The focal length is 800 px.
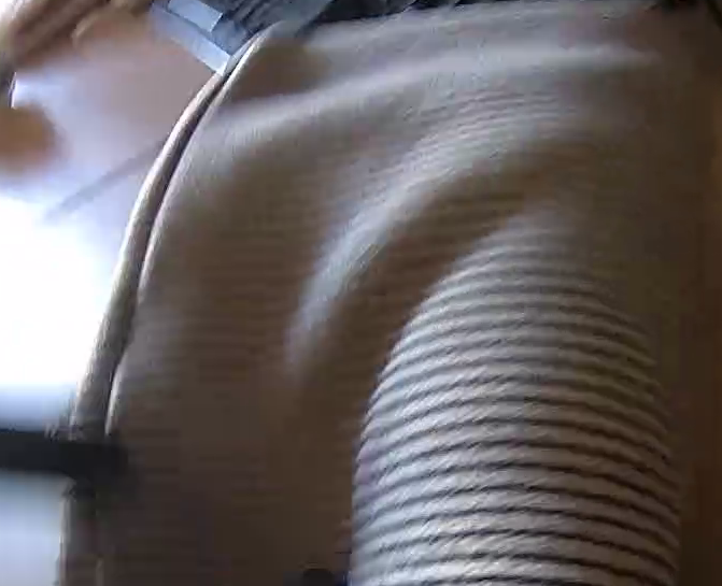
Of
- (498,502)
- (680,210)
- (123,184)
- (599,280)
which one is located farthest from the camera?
(123,184)

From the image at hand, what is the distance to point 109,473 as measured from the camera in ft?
0.51

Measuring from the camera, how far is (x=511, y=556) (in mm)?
110

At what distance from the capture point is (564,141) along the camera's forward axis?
6.36 inches

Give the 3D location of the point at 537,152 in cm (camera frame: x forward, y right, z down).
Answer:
(15.9, 3.4, -2.9)

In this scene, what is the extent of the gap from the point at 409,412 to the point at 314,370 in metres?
0.03

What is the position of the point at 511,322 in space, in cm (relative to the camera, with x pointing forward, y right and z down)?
(13.4, 2.5, 0.5)

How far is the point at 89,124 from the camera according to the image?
0.48 m

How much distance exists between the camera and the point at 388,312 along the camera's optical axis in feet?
0.49

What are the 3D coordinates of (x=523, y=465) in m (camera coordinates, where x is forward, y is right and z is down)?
(0.118, 0.024, 0.026)

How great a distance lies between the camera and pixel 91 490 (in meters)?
0.16

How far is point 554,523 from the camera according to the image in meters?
0.11

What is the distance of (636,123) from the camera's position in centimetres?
17.5

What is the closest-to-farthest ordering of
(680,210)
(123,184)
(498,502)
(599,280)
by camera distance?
(498,502) → (599,280) → (680,210) → (123,184)

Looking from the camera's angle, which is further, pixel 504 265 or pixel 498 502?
pixel 504 265

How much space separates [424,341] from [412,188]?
0.04 metres

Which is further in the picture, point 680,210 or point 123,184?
point 123,184

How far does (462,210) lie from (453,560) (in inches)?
2.70

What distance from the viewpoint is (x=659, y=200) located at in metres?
0.16

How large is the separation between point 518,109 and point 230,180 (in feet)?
0.21

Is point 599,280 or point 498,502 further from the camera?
point 599,280

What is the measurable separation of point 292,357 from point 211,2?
1.287ft

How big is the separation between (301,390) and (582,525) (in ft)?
0.21
